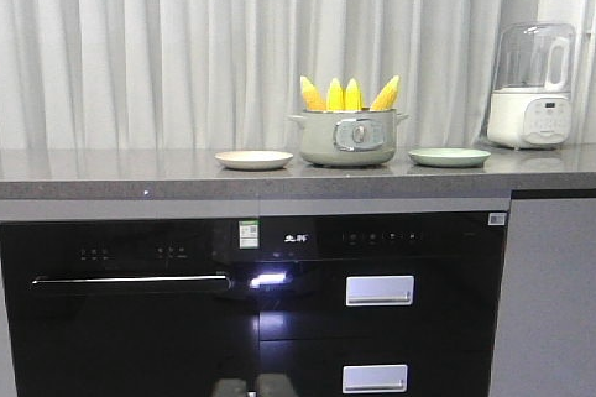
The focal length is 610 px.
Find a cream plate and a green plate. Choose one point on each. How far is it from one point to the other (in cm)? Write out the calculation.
Cream plate: at (254, 160), depth ~ 159.8 cm
Green plate: at (449, 156), depth ~ 158.8 cm
Offset across the image ~ 50.6 cm
Depth offset = 159.8 - 158.8 = 1.0 cm
Total distance = sqrt(offset across the image**2 + depth offset**2) = sqrt(50.6**2 + 1.0**2) = 50.6 cm
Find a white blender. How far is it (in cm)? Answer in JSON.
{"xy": [532, 87], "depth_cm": 183.3}
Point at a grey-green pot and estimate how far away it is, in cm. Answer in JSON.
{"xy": [346, 136], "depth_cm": 143.7}
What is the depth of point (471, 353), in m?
1.539
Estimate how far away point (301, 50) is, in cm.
188.8
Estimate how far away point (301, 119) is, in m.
1.512
